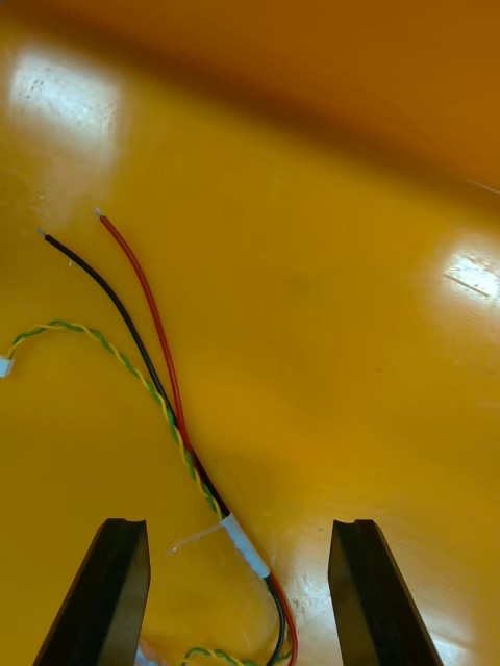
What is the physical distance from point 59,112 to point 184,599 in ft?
0.526

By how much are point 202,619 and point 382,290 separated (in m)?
0.128

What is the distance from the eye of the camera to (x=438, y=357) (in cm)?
12.1

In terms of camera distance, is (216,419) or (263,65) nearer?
(263,65)

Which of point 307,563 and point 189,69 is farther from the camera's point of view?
point 307,563

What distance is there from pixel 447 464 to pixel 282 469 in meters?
0.051

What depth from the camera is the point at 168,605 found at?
0.466ft

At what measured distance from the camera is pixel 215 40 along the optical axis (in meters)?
0.106

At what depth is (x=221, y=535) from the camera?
0.445 ft

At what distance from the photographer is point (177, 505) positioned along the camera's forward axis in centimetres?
13.5

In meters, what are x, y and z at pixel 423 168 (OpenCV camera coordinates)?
(0.049, -0.045, 0.110)

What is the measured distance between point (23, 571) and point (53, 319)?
0.092m

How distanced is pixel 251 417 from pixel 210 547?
0.048m

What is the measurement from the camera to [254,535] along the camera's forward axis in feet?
0.444

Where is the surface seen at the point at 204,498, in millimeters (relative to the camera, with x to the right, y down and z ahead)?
(-12, 54, 133)

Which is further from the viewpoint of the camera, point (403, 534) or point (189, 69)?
point (403, 534)

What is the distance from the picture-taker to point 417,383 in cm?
12.3

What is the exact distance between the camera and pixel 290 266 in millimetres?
119

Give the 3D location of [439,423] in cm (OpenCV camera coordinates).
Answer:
(6.0, 2.8, 12.5)

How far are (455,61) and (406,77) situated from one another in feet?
0.040

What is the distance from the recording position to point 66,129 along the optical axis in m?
0.115
